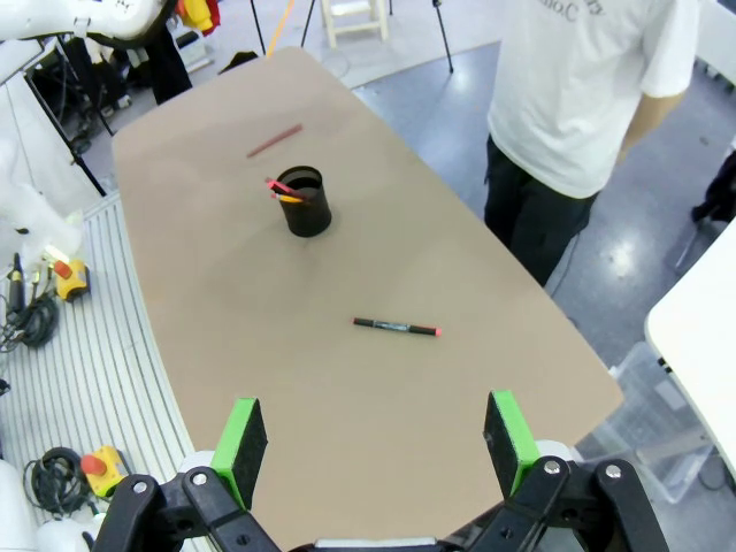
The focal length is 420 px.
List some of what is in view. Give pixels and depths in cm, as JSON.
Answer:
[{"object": "holder", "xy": [307, 201], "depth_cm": 65.4}]

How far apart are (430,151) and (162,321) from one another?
1739mm

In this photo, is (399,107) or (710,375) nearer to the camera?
(710,375)

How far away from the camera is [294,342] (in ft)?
2.090

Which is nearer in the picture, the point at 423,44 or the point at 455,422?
the point at 455,422

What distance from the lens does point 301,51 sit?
3.470 feet

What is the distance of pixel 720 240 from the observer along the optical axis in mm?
660

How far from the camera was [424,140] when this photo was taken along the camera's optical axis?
2124 millimetres

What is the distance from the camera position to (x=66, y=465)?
0.656m

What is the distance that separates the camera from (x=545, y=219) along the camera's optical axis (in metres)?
0.930

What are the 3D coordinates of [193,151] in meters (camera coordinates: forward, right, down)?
(0.883, -0.408, -0.314)

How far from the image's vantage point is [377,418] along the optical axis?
57.0cm

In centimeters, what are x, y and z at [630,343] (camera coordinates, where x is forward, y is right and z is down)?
(149.1, 109.6, 24.1)

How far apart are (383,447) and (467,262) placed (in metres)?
0.327

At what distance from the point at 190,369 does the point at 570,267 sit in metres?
1.599

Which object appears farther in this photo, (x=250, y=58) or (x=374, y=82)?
(x=374, y=82)

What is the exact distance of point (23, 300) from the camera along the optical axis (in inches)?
34.18

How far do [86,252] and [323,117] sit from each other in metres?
0.730
